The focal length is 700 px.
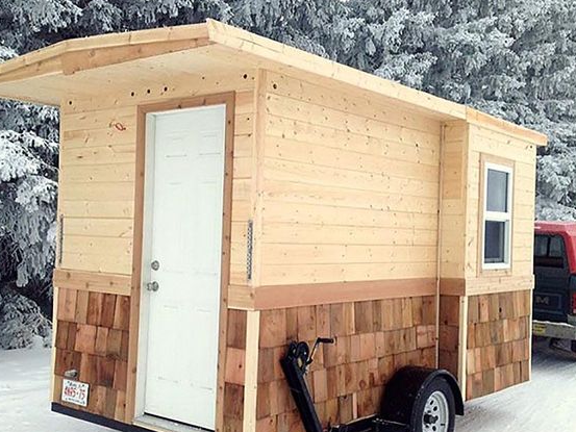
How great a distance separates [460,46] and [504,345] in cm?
982

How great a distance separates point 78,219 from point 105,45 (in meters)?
1.71

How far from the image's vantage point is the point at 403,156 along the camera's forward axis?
5457 mm

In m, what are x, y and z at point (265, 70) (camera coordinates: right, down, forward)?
(-0.14, -0.87, 4.21)

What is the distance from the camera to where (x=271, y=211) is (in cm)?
425

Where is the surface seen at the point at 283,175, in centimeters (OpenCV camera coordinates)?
(-3, -25, 435)

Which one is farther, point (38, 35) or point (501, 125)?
point (38, 35)

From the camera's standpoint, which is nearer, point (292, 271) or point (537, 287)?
point (292, 271)

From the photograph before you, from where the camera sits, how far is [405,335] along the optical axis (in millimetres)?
5481

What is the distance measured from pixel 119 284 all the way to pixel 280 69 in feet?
6.30

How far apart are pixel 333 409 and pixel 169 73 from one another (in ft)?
8.08

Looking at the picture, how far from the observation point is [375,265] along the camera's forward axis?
5160 mm

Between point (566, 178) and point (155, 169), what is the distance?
13.2 metres

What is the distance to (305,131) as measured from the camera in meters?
4.51

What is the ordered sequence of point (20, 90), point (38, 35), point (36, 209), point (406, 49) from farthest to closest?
point (406, 49) > point (38, 35) > point (36, 209) > point (20, 90)

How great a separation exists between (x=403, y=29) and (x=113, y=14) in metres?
6.74

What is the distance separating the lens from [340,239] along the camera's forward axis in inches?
190

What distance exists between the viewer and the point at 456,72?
51.1 feet

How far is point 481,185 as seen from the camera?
5.99 m

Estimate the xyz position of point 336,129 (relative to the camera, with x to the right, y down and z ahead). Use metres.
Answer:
(0.33, -0.59, 4.78)

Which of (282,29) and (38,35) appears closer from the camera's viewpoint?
(38,35)

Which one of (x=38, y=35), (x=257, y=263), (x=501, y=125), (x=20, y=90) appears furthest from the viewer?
(x=38, y=35)

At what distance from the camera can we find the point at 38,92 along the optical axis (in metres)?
5.27
